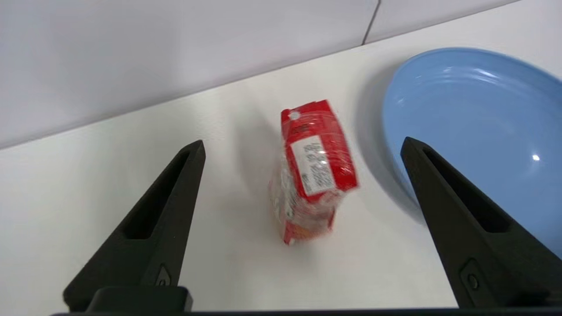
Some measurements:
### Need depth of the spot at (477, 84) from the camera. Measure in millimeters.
Maybe 273 mm.

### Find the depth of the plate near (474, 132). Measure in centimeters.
Estimated at 25.3 cm.

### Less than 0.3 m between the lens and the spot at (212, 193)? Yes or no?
yes

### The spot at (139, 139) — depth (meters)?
It's about 0.224 m away.

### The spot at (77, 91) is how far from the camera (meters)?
Somewhere near 0.201 m.

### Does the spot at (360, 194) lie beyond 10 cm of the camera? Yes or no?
yes

